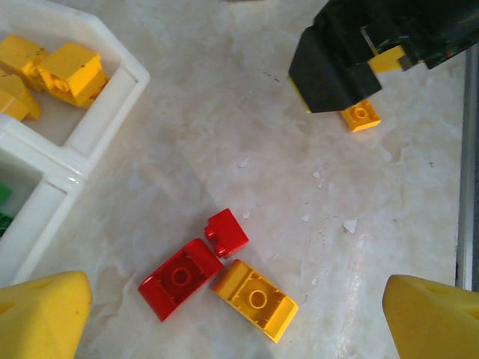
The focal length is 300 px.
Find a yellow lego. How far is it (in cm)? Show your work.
Location: (248, 292)
Edges: (224, 274), (288, 324)
Apparent size = √((288 − 224)² + (324 − 274)²) = 81 px
Actual size ≈ 6.0 cm
Distance from the camera = focal length × actual size ÷ apparent size = 300 × 6.0 ÷ 81 = 22.2 cm
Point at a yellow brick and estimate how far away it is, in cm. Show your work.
Location: (361, 116)
Edges: (347, 124), (374, 110)
Apparent size = √((374 − 347)² + (124 − 110)²) = 30 px
Actual size ≈ 3.3 cm
Distance from the camera = focal length × actual size ÷ apparent size = 300 × 3.3 ÷ 30 = 33.0 cm
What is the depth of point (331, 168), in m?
0.295
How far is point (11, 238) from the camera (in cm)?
19.9
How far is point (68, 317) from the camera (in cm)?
8.3
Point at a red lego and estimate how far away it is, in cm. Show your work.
Location: (193, 265)
Edges: (149, 304), (210, 250)
Apparent size = √((210 − 149)² + (304 − 250)²) = 81 px
Actual size ≈ 6.0 cm
Distance from the camera = focal length × actual size ÷ apparent size = 300 × 6.0 ÷ 81 = 22.2 cm
